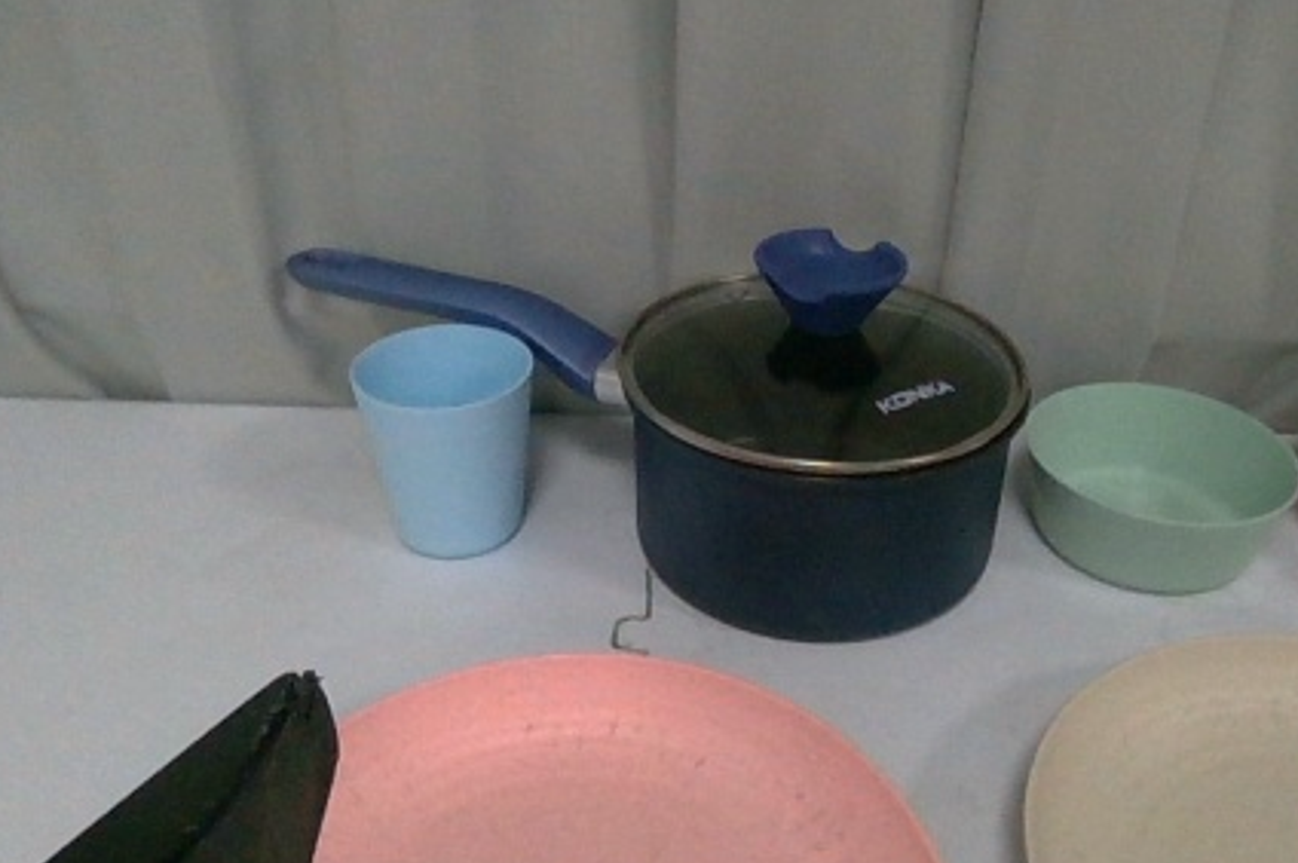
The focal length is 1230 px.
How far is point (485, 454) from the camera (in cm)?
51.8
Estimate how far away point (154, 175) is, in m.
0.557
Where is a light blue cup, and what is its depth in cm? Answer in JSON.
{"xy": [420, 423], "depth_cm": 49.6}
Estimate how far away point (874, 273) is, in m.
0.490
